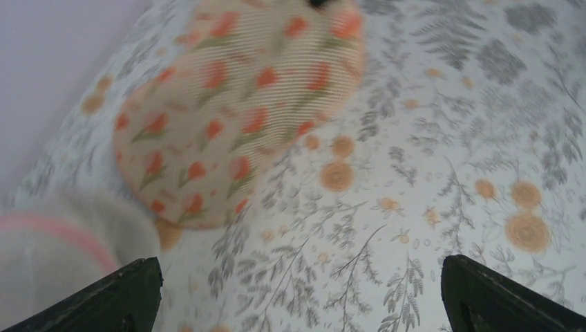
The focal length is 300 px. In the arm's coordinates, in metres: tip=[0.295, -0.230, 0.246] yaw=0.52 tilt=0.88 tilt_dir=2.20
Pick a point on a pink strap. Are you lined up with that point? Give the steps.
Pink strap: pixel (15, 221)
Spot straight below the gripper: (332, 295)
Error right in the image ≈ -0.243 m
Error up in the image ≈ 0.052 m
Image right, in the arm's axes = (cos(yaw), sin(yaw)) = (cos(0.52), sin(0.52)) = (0.868, 0.497)
Image up, in the arm's axes = (-sin(yaw), cos(yaw)) = (-0.497, 0.868)
Move = error right × image right + error up × image up = -0.243 × (0.868, 0.497) + 0.052 × (-0.497, 0.868) = (-0.237, -0.076) m
Goal = tip + move = (0.295, -0.230) + (-0.237, -0.076) = (0.058, -0.306) m
Length of the move = √((-0.237)² + (-0.076)²) = 0.249 m
Lined up (within 0.02 m)? 0.249 ≥ 0.02, so no
